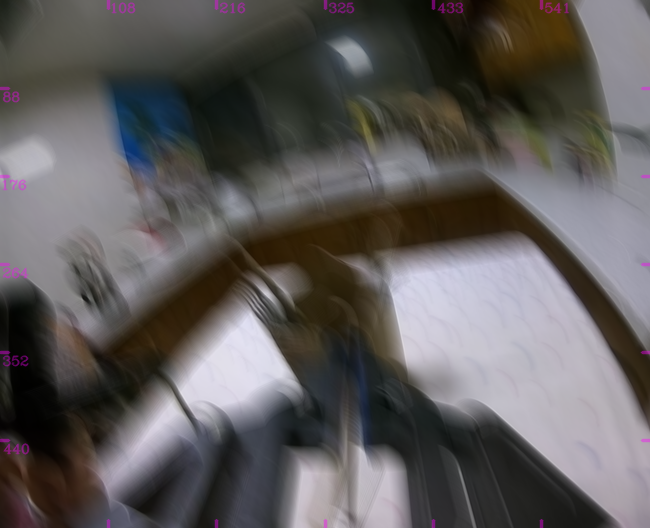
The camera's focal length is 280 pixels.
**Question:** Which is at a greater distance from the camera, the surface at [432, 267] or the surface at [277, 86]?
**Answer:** the surface at [277, 86]

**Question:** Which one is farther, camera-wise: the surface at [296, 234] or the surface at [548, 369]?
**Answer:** the surface at [296, 234]

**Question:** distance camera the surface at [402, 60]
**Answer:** 1.54 m

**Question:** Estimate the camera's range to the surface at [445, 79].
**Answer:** 1.48 m

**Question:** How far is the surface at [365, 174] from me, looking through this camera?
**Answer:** 1.70 m

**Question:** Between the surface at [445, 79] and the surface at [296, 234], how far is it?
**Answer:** 1.49 m

